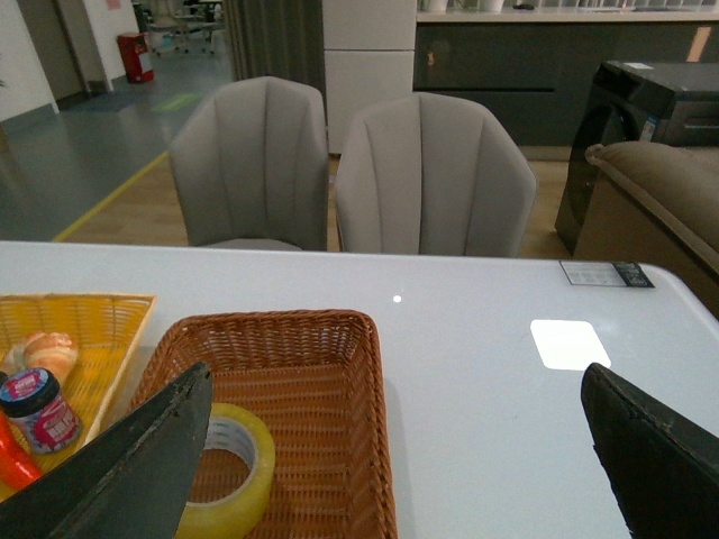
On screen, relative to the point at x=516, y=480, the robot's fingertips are higher.
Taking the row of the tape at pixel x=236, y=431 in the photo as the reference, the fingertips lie above it.
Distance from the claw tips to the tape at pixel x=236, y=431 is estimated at 36.3 cm.
